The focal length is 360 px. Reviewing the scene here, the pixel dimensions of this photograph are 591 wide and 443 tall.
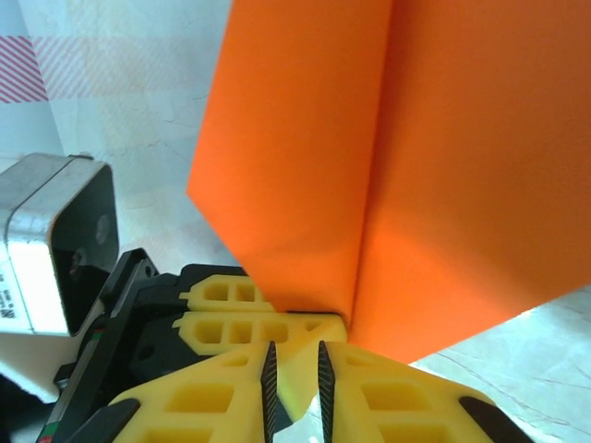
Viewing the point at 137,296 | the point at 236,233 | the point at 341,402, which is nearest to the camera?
the point at 341,402

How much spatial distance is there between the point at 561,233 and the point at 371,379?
5.6 centimetres

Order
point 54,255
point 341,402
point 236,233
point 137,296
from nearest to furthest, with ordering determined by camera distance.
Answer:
point 341,402 → point 54,255 → point 236,233 → point 137,296

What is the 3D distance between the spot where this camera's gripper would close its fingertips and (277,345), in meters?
0.034

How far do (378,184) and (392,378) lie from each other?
6.2 cm

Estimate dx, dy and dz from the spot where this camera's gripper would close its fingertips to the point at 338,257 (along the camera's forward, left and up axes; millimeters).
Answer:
(30, -14, 23)

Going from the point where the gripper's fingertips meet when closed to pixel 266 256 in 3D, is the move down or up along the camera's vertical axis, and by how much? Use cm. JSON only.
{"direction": "up", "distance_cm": 2.4}

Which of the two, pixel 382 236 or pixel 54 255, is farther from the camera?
pixel 382 236

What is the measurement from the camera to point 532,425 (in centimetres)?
10.6

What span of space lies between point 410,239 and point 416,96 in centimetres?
4.2

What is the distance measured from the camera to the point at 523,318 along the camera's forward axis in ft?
0.323

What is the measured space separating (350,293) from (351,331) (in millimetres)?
20

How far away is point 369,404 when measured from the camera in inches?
2.74

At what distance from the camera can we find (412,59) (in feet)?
0.309

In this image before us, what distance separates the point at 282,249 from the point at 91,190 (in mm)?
61

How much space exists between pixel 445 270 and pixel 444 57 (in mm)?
58

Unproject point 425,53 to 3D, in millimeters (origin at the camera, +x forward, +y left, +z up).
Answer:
(91, -34, 43)

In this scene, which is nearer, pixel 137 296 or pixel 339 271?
pixel 339 271

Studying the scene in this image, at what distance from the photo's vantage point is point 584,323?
3.45 inches

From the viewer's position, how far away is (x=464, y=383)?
0.391ft

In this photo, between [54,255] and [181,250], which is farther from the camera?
[181,250]

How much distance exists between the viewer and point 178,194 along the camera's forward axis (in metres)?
0.252

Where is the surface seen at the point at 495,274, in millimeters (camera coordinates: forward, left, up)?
(96, -55, -14)

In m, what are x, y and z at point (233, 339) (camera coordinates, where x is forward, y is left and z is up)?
(0.131, 0.021, -0.042)

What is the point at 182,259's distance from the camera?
0.284 metres

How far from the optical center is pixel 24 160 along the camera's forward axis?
0.106 meters

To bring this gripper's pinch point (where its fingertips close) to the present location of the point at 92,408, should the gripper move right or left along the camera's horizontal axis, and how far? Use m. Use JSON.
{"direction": "left", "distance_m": 0.062}
